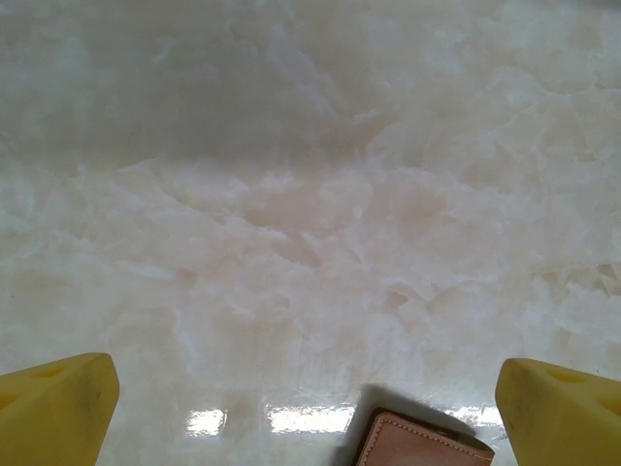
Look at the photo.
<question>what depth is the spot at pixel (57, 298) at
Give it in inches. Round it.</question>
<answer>8 in.</answer>
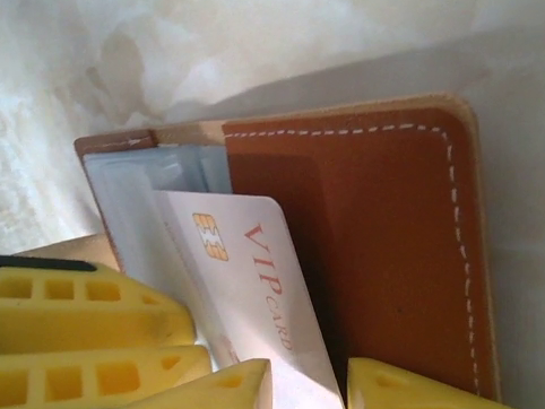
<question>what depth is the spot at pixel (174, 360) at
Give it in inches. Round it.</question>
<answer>5 in.</answer>
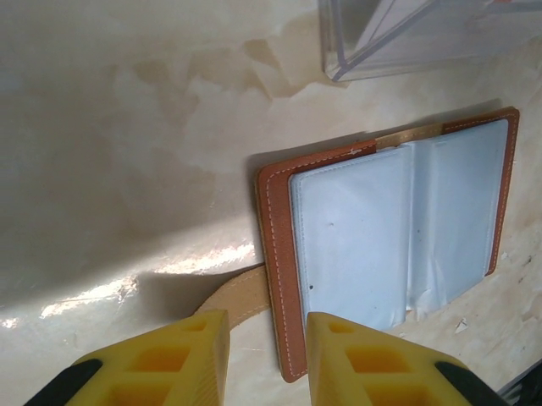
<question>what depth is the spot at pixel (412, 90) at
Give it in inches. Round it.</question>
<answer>6 in.</answer>
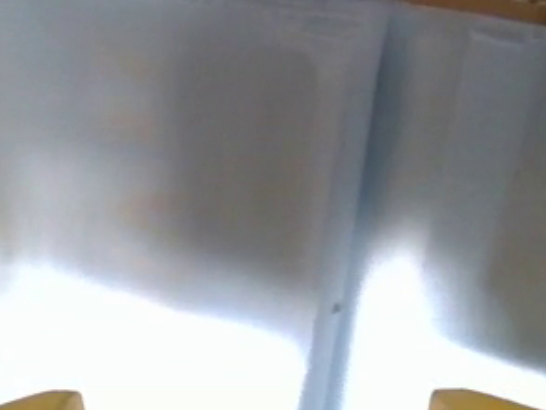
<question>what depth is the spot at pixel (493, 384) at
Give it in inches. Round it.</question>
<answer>5 in.</answer>
